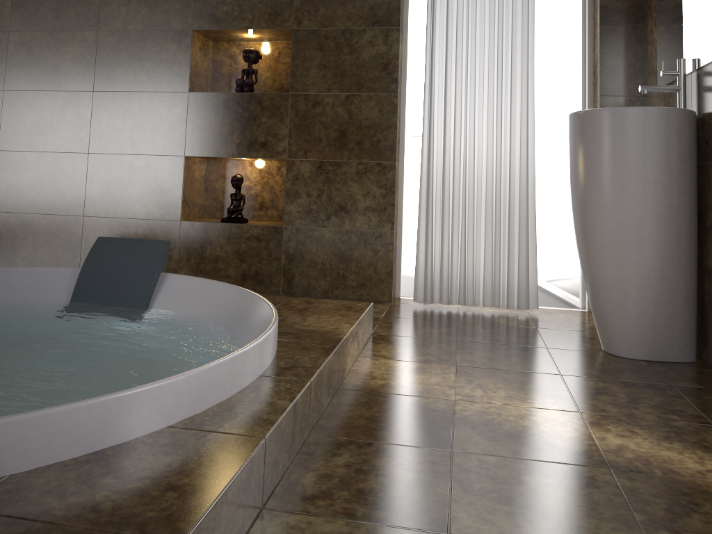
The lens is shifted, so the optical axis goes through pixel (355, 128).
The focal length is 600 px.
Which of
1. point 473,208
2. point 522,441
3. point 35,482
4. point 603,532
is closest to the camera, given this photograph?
point 35,482

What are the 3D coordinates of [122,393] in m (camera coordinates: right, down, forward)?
(-0.41, 0.47, 1.06)

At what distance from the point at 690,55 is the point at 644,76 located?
24.6 inches

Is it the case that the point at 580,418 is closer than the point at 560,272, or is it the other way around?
the point at 580,418

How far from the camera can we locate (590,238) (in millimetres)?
2218

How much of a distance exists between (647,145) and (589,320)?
1089 millimetres

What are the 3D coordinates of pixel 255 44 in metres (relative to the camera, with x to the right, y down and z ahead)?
(-0.61, -0.51, 3.62)

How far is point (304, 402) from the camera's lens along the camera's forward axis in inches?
53.8

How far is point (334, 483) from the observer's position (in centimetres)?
119

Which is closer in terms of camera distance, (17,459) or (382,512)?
(17,459)

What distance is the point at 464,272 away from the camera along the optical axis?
294cm

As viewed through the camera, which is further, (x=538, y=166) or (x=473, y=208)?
(x=538, y=166)

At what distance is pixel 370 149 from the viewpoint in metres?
3.15

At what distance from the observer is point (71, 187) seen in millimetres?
3429

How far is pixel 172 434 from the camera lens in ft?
3.60

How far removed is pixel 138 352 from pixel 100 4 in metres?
2.40

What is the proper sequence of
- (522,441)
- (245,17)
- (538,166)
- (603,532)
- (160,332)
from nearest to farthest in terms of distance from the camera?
(603,532) → (522,441) → (160,332) → (245,17) → (538,166)

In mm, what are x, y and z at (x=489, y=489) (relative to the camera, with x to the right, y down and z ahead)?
(264, 713, 1186)

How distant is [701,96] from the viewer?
2213mm

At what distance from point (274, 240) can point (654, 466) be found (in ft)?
7.12

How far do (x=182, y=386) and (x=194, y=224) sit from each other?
2179mm

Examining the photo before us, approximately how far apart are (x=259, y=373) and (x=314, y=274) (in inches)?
66.9

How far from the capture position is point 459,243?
301 cm
